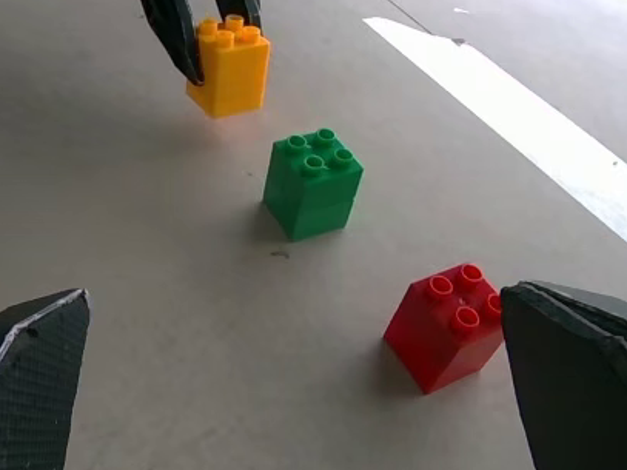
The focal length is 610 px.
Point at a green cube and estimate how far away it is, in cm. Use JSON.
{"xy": [313, 173], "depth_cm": 25.9}
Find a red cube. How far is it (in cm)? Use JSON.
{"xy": [444, 335], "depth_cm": 21.7}
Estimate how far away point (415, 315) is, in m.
0.229
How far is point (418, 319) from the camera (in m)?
0.228
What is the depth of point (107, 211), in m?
0.280
